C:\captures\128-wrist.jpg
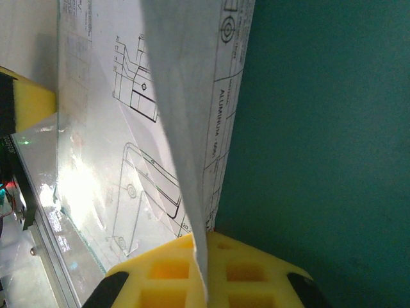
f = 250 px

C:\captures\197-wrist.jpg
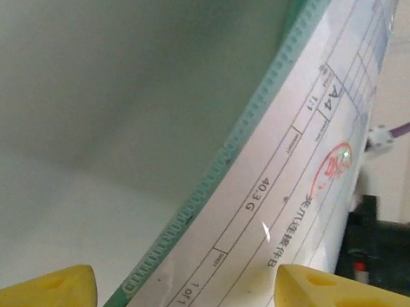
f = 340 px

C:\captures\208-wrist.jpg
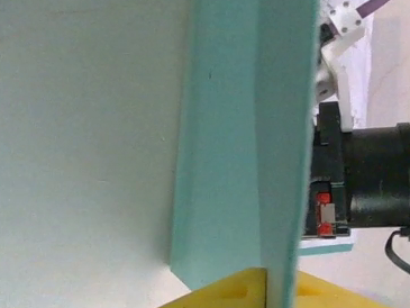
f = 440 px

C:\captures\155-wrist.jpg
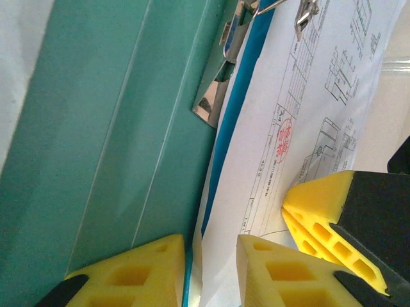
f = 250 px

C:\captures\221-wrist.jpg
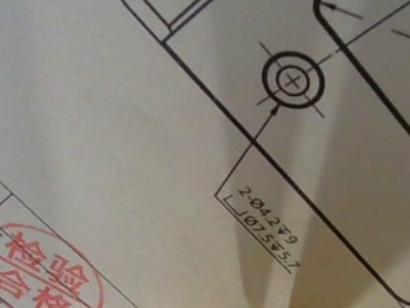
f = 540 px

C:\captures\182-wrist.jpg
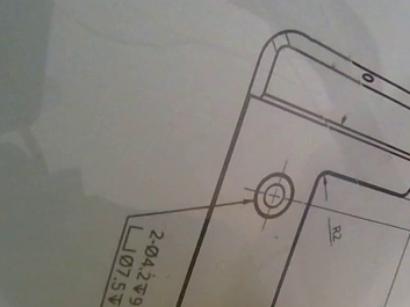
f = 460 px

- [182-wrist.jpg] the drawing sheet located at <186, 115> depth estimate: 0.070 m.
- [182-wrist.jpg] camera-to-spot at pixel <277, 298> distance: 0.084 m.
